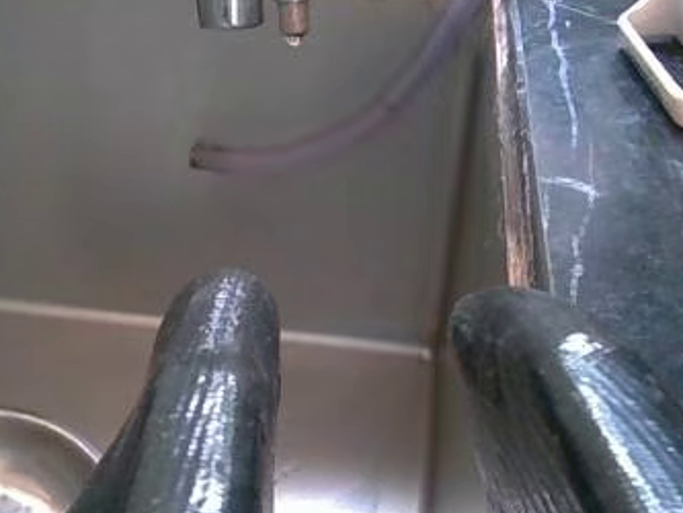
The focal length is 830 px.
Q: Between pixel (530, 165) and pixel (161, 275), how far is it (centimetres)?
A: 30.7 cm.
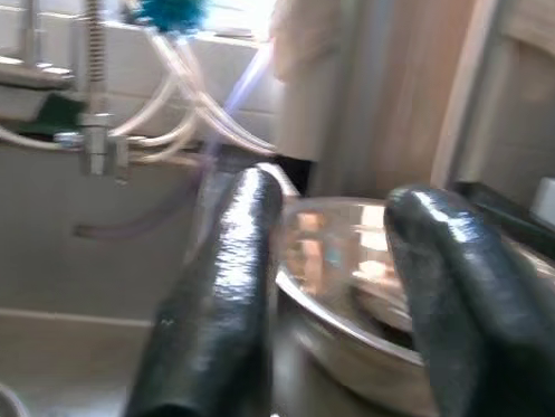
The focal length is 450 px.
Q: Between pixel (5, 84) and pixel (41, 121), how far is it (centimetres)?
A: 5.1 cm.
